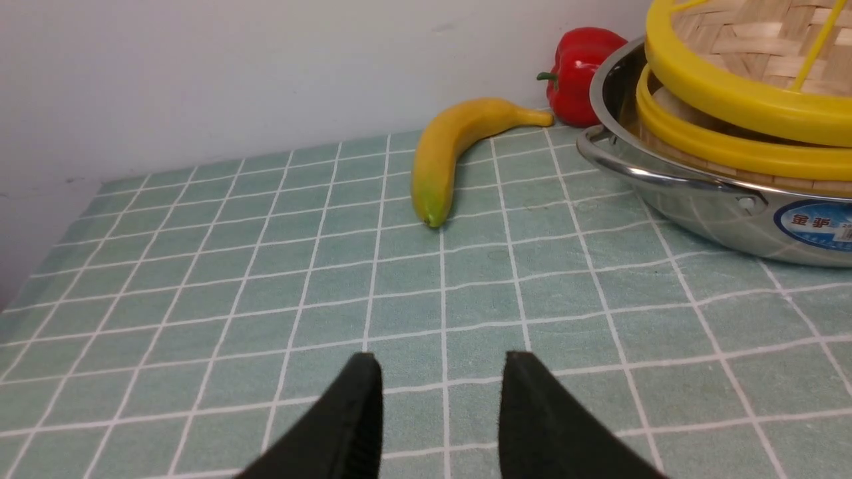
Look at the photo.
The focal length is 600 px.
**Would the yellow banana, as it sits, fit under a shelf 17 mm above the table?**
No

